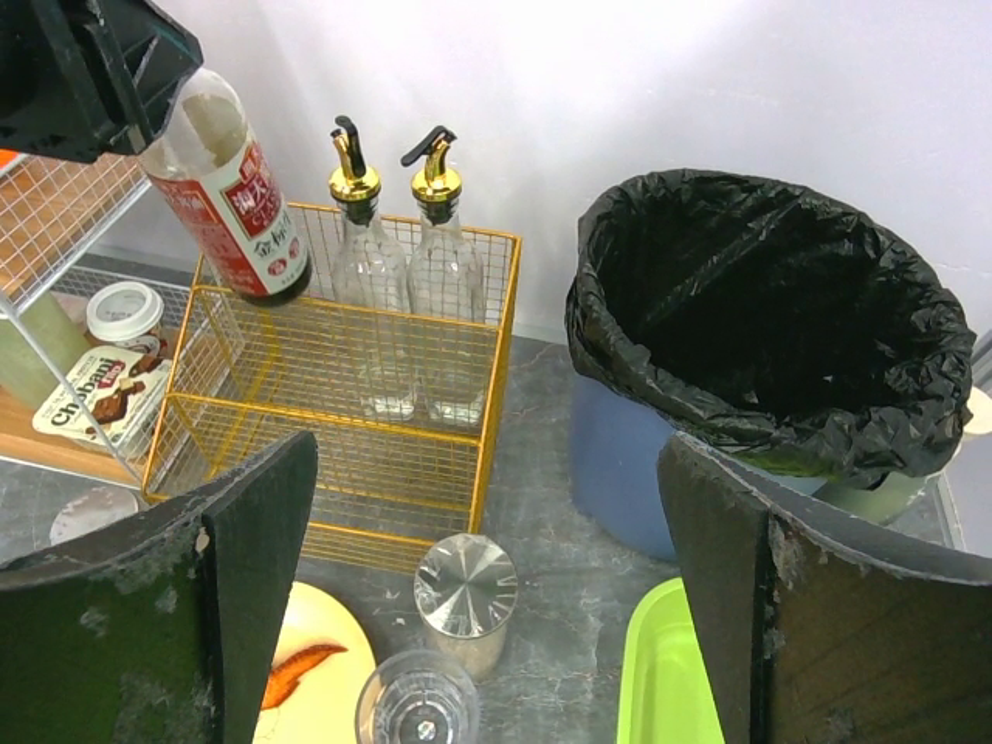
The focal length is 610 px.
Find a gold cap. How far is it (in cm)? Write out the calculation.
Location: (352, 182)
Edge pixels: (354, 124), (354, 200)
Span in the image = 200 − 124 = 76 px
True span ≈ 4.9 cm
Distance = focal length × true span ÷ span in the image = 610 × 4.9 ÷ 76 = 39.3 cm
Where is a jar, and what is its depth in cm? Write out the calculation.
Location: (126, 309)
Edge pixels: (89, 305), (160, 322)
Span in the image = √((160 − 89)² + (322 − 305)²) = 73 px
True span ≈ 7.5 cm
Distance = focal length × true span ÷ span in the image = 610 × 7.5 ÷ 73 = 62.7 cm
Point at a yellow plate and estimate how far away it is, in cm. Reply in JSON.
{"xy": [315, 713], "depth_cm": 47.4}
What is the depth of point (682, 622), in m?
0.50
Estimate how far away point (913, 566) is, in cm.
7.0
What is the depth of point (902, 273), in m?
0.43
